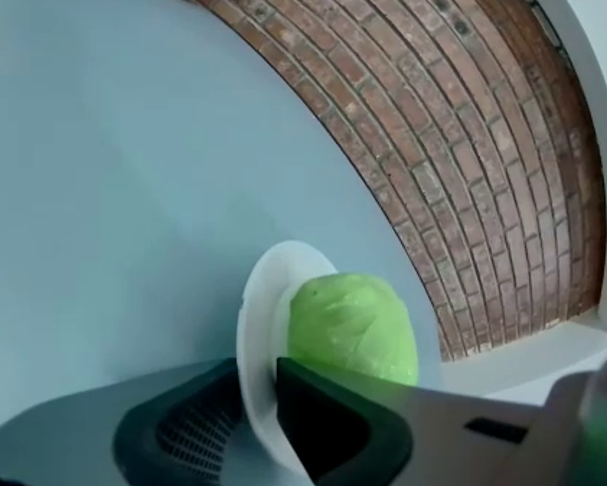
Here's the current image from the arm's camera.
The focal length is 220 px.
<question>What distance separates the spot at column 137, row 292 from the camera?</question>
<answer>7.7 cm</answer>
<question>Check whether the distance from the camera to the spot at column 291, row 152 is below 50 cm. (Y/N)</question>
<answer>Y</answer>
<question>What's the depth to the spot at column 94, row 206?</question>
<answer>7.3 cm</answer>
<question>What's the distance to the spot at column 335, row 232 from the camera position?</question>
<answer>27.8 cm</answer>
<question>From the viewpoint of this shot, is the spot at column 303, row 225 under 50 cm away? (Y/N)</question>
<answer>Y</answer>
